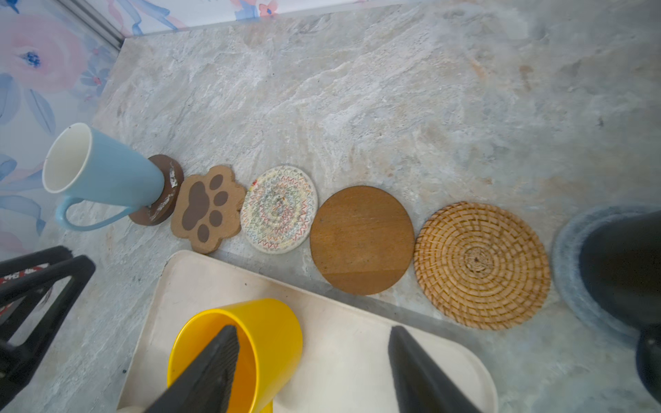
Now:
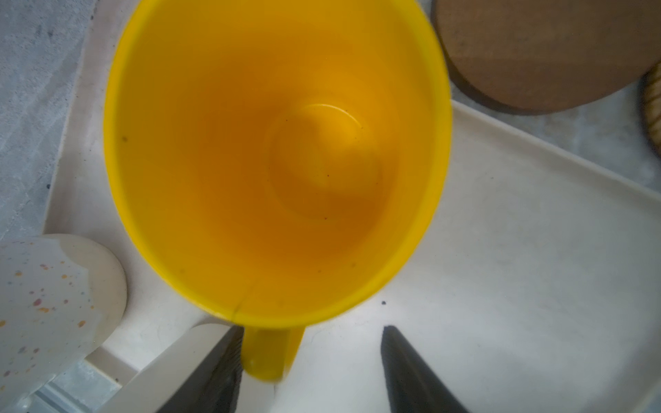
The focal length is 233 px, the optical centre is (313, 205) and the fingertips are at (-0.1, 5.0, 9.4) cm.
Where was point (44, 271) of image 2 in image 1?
out of view
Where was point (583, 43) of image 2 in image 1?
[375, 262]
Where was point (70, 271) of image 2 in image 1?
out of view
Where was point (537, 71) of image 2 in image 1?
[360, 276]
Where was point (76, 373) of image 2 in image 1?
out of view
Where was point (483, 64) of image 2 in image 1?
[336, 275]
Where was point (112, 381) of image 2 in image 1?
out of view
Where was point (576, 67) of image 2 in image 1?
[376, 272]
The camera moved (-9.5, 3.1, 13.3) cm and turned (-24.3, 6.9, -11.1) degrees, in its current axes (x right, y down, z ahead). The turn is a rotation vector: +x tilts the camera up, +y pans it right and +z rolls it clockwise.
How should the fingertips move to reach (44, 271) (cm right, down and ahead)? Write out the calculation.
In image 1: out of view, so can't triangulate
Depth ≈ 13.5 cm
Right of the camera ≈ -15.7 cm
Down from the camera ≈ 3.6 cm
From the fingertips = (right, down, depth) - fingertips = (-15.7, 3.6, 13.5) - (-0.1, 5.0, 9.4) = (-15.6, -1.4, 4.1) cm
Between the fingers? no
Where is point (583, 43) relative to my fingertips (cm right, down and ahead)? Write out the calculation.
In image 1: (375, 262)
Lens distortion: small
Corrected for the turn = (375, 262) rotated by (24.3, -6.9, 11.1) degrees = (342, 170)
Parallax in x = 342 - 583 = -241 px
Pixels from centre = 342 - 313 = 29 px
Depth = (focal length × move right - pixels from centre × move ahead) / parallax = (233 × (-9.5) - 29 × 13.3) / (-241) = (-2213.5 - 385.7) / (-241) = -2599.2 / (-241) = 10.8 cm
Right of the camera ≈ 12.6 cm
Down from the camera ≈ -7.0 cm
From the fingertips = (right, down, depth) - fingertips = (12.6, -7.0, 10.8) - (-0.1, 5.0, 9.4) = (12.7, -12.0, 1.4) cm
Between the fingers? no
